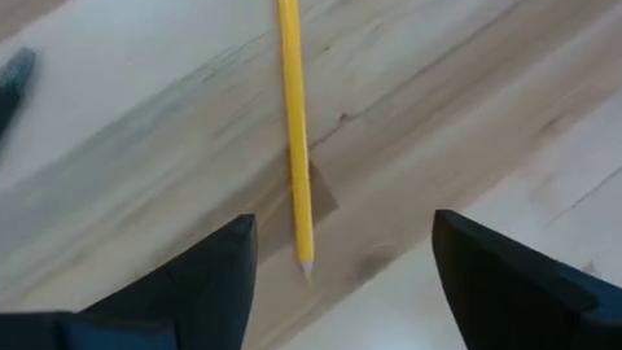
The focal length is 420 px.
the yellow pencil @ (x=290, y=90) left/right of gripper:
left
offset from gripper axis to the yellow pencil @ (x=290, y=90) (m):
left 0.016, up 0.021
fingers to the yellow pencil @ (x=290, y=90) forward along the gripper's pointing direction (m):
0.081
